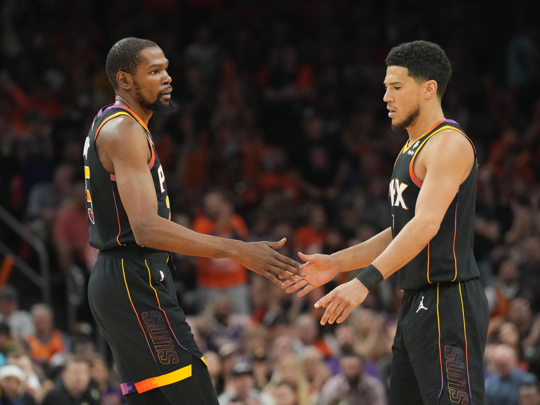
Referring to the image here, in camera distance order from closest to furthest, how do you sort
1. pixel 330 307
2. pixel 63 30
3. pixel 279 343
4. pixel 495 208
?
pixel 330 307 < pixel 279 343 < pixel 495 208 < pixel 63 30

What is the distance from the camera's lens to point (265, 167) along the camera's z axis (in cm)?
2741

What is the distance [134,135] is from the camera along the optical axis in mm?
9041

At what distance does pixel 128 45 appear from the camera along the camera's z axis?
9634 millimetres

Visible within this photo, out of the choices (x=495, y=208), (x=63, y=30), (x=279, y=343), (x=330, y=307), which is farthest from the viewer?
(x=63, y=30)

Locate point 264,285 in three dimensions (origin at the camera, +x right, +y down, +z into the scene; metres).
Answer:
(-0.09, 1.22, 23.47)

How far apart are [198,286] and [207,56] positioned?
771cm

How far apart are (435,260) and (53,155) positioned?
1782 centimetres

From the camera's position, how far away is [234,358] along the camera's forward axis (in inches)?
771

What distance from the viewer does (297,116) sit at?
29343 millimetres

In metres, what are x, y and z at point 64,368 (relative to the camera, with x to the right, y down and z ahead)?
(-2.24, 1.81, 17.33)

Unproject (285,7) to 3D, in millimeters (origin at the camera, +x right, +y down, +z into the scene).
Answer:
(314, -4017, 32656)

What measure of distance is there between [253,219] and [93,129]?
16.3m

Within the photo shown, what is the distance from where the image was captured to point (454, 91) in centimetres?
3034

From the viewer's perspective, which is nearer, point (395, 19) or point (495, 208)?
point (495, 208)

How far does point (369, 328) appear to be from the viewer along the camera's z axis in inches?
823

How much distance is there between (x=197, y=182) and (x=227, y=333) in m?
5.41

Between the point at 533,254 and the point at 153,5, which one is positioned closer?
the point at 533,254

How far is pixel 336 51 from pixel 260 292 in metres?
8.95

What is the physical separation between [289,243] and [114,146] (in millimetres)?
15268

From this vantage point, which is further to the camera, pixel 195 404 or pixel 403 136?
pixel 403 136

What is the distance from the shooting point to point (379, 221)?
2525 centimetres

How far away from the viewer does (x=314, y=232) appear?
24.9 m
